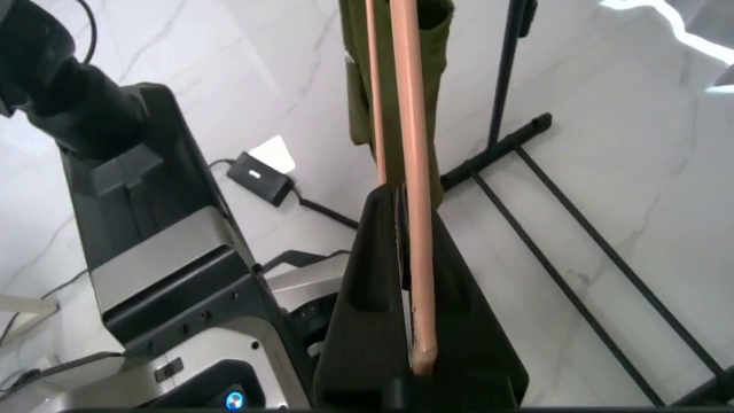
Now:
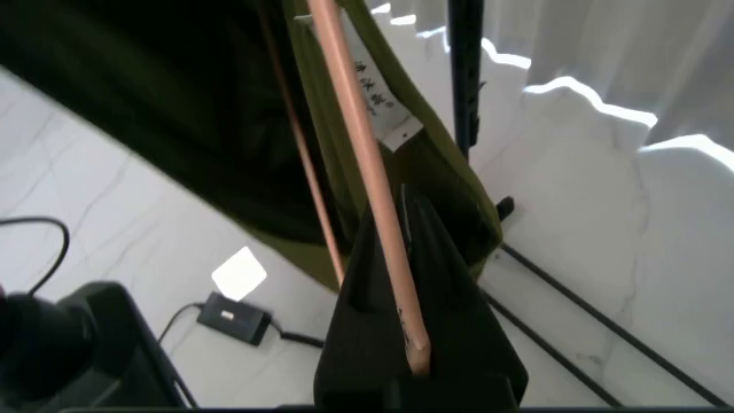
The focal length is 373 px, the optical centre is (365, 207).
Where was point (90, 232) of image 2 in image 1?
[138, 75]
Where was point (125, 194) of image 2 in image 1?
[172, 46]
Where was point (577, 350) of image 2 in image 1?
[569, 266]
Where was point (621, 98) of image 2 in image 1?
[706, 29]
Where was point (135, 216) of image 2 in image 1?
[180, 69]
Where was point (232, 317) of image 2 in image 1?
[258, 176]
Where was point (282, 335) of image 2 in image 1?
[301, 201]
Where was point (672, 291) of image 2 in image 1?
[682, 234]
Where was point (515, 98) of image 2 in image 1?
[588, 10]
